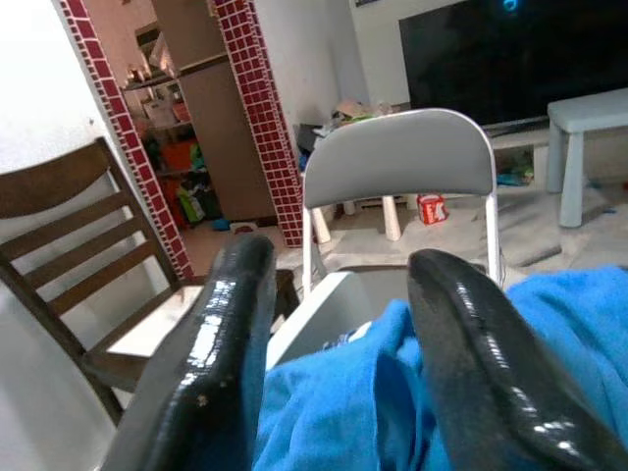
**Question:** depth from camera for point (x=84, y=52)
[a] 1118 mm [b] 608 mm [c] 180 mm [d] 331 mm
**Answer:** a

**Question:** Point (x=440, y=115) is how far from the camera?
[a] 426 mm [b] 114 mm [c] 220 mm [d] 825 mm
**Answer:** d

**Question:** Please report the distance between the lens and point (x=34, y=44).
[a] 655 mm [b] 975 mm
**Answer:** b

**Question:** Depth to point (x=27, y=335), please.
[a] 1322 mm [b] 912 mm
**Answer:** b

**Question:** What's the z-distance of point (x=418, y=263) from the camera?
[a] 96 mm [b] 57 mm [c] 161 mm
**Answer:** a

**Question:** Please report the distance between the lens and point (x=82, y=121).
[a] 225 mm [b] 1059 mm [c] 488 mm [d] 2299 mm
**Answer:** b

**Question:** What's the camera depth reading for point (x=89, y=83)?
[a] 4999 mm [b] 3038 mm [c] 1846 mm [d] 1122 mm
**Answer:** d

